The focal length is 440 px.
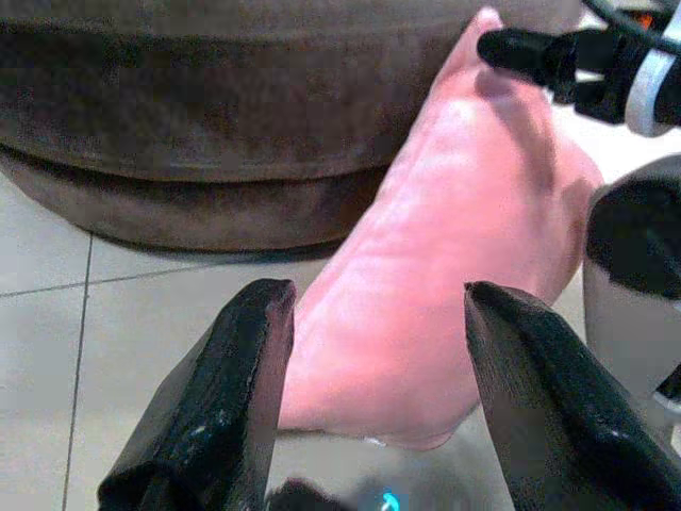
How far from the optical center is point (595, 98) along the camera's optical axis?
0.818 feet

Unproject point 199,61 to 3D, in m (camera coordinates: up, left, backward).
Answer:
(0.133, 0.098, -0.286)

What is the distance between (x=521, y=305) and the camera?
0.269 ft

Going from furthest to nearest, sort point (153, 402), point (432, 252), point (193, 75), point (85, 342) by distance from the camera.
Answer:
point (85, 342)
point (432, 252)
point (193, 75)
point (153, 402)

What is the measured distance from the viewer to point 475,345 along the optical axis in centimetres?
10.0

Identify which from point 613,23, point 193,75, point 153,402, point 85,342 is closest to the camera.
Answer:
point 153,402

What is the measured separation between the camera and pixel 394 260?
1.127 ft

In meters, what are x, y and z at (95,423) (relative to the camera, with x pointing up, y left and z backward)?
(-0.179, 0.277, -0.473)

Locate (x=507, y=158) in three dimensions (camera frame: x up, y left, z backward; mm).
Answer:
(81, -127, -339)

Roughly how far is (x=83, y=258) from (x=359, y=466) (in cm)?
43.6

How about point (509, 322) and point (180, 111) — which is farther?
point (180, 111)

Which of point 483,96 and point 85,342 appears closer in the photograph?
point 483,96

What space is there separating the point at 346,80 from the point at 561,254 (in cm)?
24.0

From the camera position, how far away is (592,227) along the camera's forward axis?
33.4 cm

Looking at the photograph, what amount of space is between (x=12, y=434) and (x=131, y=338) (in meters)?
0.148

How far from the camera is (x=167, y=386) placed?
6.7 centimetres

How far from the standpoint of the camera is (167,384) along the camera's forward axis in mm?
68

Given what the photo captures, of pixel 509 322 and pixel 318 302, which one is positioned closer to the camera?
pixel 509 322

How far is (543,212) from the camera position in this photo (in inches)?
14.20

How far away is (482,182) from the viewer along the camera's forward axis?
340 mm

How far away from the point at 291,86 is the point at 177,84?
0.080 meters

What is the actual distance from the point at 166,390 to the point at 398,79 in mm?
318

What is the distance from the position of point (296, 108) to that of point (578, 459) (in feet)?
1.034
